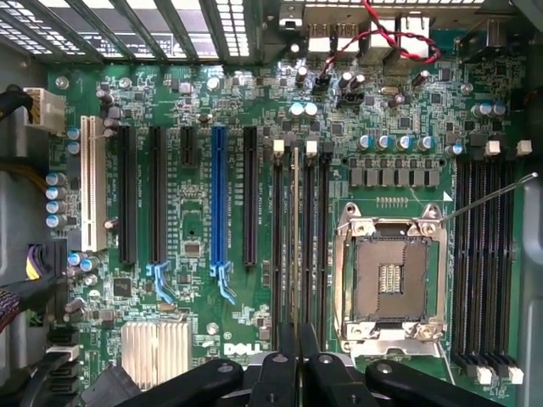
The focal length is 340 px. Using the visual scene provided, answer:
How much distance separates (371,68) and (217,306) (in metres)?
0.193

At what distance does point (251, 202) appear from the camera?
0.224m

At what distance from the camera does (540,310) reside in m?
0.216

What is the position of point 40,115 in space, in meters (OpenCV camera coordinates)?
(-0.138, -0.055, 0.198)

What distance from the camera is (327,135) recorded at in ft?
0.741

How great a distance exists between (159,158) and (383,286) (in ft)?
0.573

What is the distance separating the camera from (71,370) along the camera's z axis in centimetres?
22.1

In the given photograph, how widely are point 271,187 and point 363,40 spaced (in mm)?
109

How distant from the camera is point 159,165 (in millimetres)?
223

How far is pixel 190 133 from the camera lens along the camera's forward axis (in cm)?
21.6

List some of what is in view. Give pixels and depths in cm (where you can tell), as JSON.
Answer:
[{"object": "ram", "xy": [295, 230]}, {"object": "open processor socket", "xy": [390, 281], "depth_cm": 22.9}]

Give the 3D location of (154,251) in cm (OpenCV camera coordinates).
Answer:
(-7.7, 2.9, 22.2)

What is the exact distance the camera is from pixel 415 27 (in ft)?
0.636

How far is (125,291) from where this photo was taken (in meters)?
0.226

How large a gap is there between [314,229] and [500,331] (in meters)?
0.146
